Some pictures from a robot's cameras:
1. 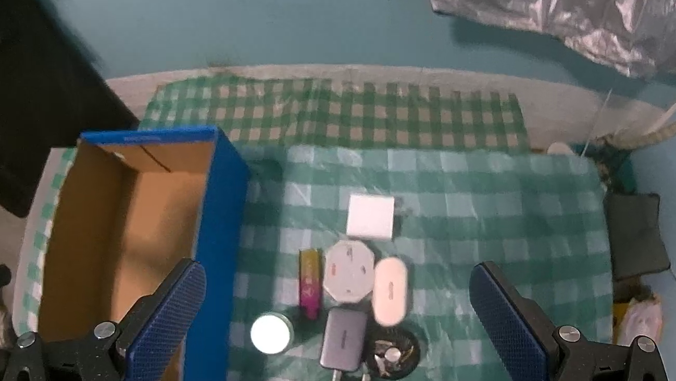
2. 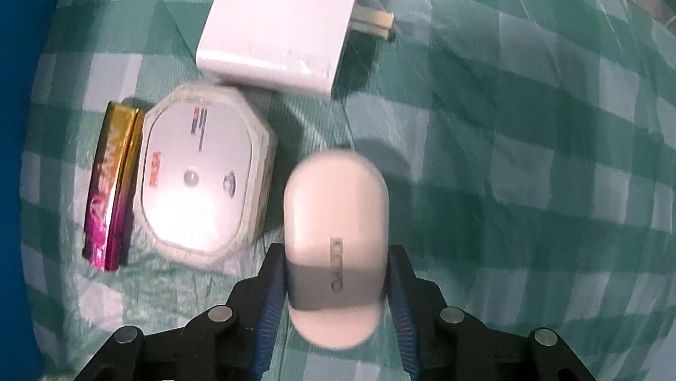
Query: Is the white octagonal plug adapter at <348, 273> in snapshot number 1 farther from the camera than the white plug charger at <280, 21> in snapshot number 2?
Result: Yep.
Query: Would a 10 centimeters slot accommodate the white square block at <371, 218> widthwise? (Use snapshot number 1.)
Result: Yep.
